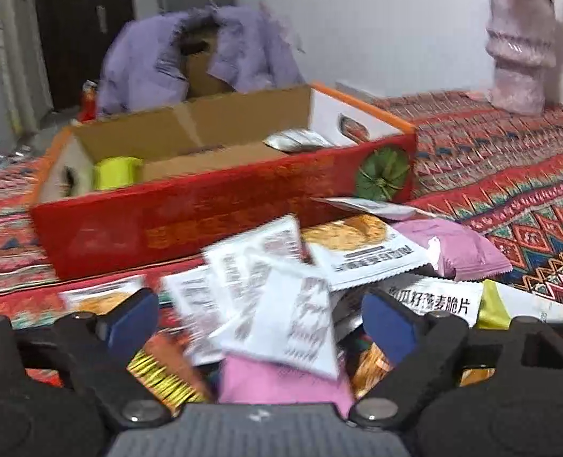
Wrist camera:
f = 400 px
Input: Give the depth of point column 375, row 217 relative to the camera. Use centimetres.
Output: around 26.4cm
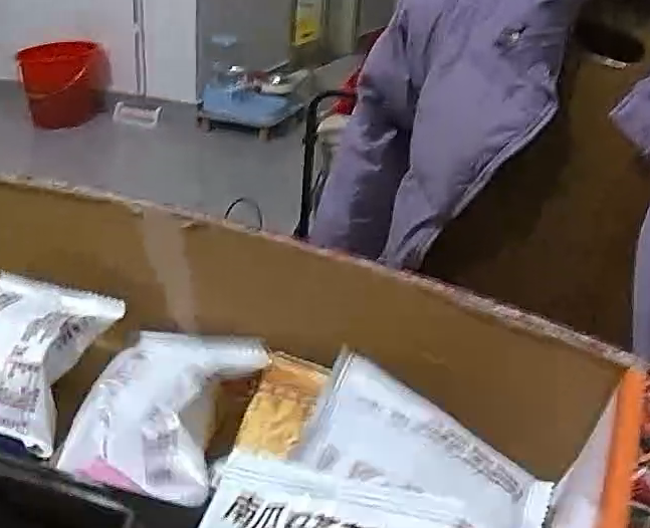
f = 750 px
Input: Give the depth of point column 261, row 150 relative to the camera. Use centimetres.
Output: around 259.1cm
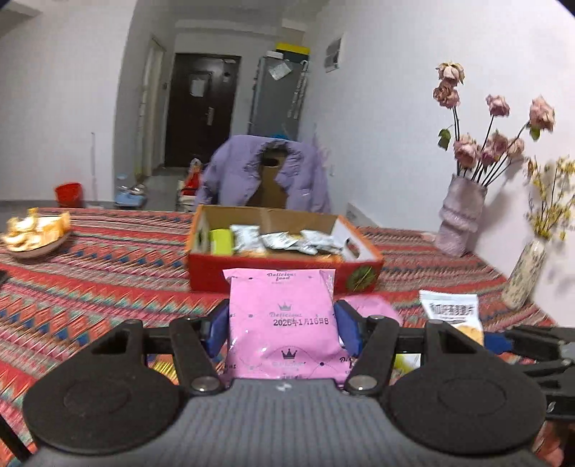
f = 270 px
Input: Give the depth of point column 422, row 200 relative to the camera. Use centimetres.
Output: around 104.5cm
